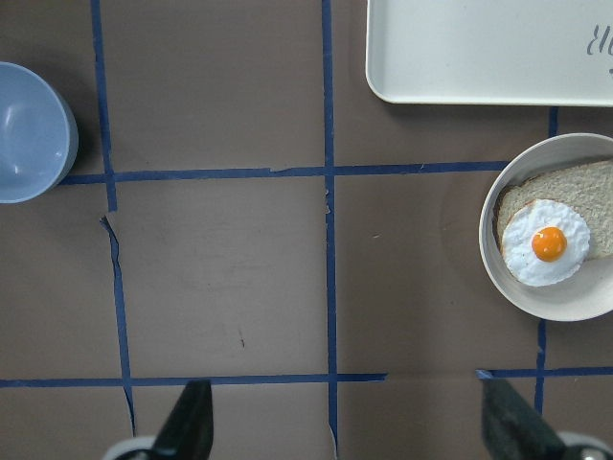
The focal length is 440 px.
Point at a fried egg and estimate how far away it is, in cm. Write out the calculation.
Pixel: (546, 237)
Opposite edges: (513, 275), (575, 213)
Apparent span = sqrt((575 - 513)^2 + (275 - 213)^2) = 88 px
True span: about 8.9 cm
Depth = focal length * true span / apparent span = 440 * 8.9 / 88 = 44.5 cm
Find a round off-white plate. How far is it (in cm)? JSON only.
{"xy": [584, 296], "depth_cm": 48.9}
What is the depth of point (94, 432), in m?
0.529
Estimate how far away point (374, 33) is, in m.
0.461
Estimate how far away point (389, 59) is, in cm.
46.5
